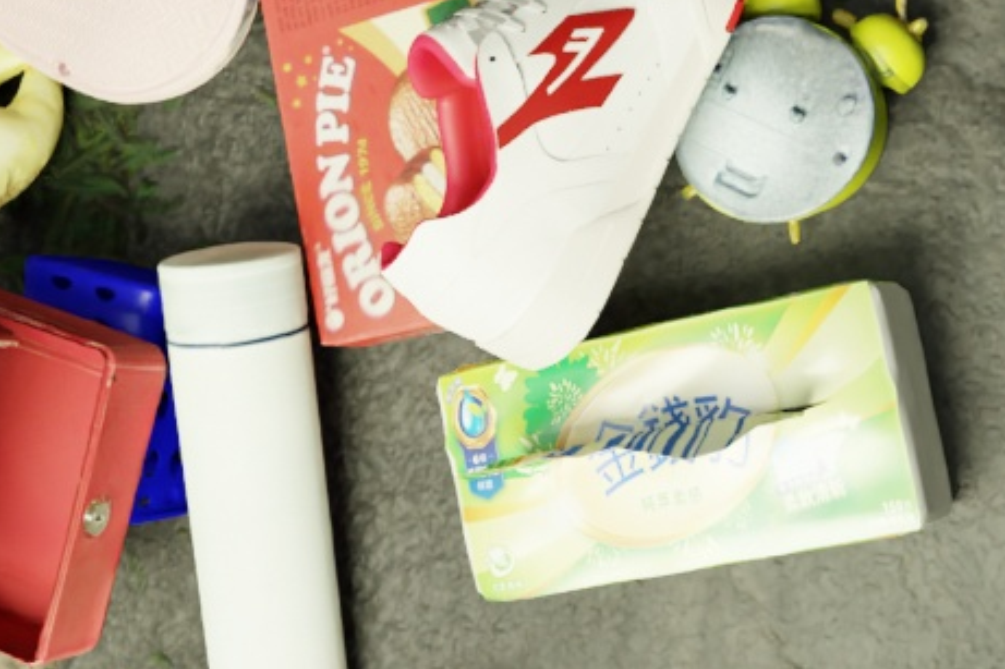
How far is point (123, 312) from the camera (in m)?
0.929
